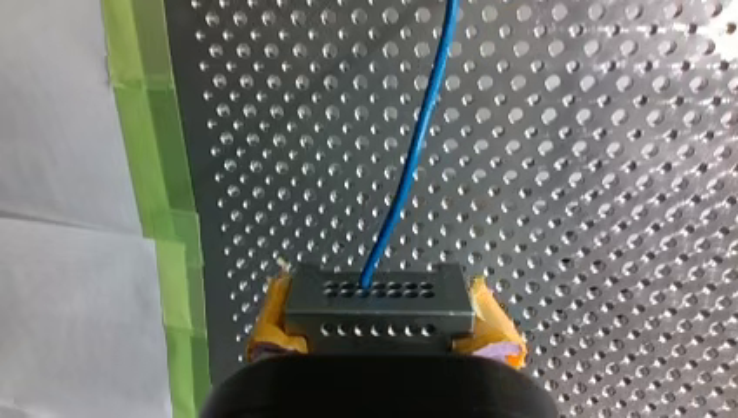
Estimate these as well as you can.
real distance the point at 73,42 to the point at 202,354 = 0.265 metres
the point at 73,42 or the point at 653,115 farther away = the point at 73,42
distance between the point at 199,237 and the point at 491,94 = 0.246 metres
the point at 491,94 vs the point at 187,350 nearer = the point at 491,94
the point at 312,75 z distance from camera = 0.349 metres
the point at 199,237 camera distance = 0.415 metres
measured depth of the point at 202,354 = 0.458 metres
